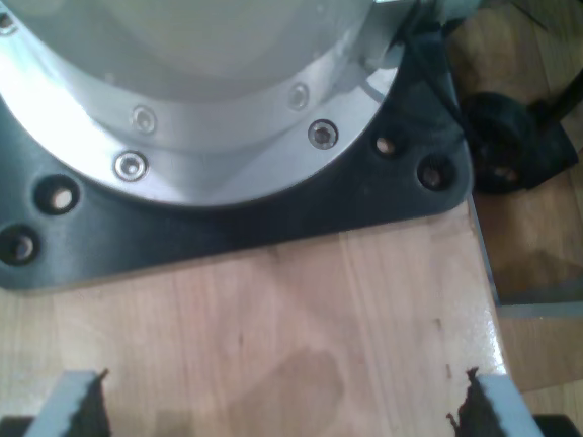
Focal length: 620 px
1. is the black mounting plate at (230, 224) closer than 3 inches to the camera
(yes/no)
No
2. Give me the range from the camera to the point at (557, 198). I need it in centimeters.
103.0 centimeters
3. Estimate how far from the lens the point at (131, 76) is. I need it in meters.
0.095 meters
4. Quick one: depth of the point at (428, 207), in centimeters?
18.8 centimeters
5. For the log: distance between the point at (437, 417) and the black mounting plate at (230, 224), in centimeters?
8.5 centimeters
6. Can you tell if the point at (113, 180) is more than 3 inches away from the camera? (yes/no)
Yes
